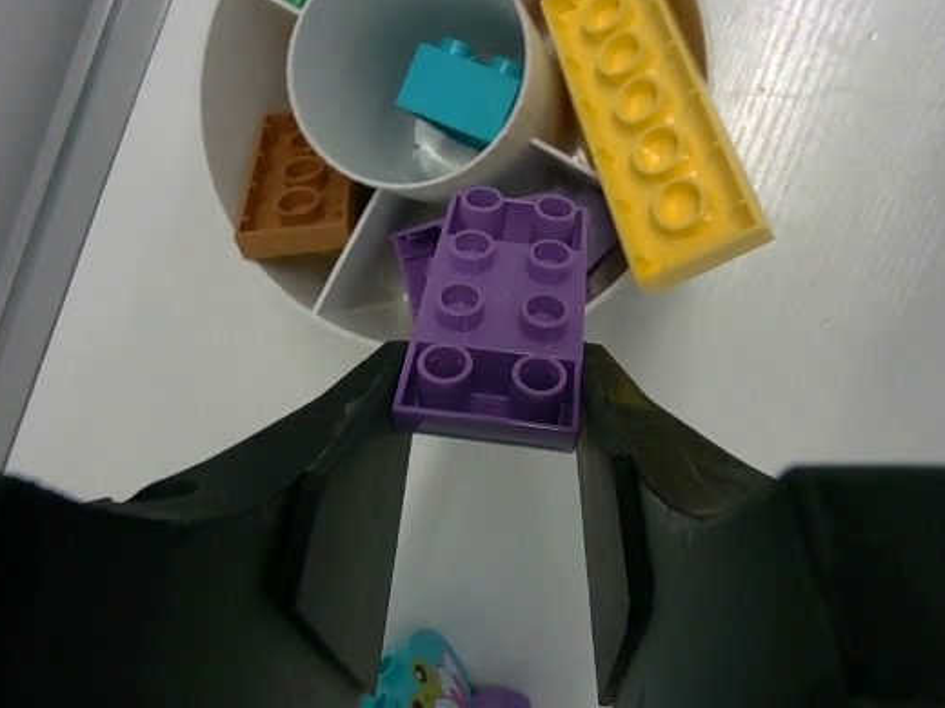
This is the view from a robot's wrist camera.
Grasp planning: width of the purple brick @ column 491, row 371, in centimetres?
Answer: 3
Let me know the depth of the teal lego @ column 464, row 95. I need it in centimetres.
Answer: 19
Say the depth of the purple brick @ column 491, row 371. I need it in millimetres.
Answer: 126
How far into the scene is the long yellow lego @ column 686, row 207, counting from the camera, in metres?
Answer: 0.16
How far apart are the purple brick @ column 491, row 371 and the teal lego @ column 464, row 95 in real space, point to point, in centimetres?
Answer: 9
